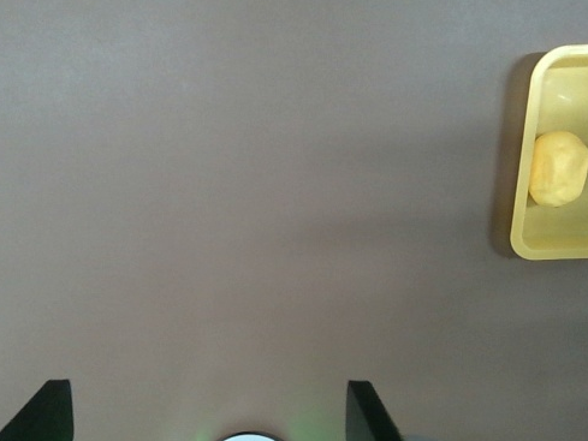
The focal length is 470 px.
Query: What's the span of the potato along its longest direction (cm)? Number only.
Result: 9.2
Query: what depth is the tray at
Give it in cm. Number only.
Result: 61.4
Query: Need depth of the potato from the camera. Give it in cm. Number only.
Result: 55.0
